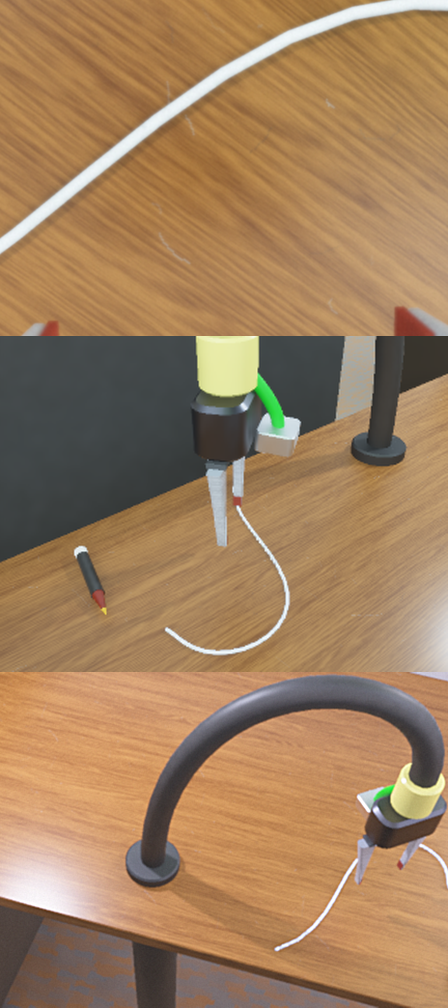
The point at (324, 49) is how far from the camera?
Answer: 6.5 in
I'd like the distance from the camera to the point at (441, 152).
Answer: 6.7 in
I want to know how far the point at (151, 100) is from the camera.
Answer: 6.4 in
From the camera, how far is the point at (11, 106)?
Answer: 6.2 in
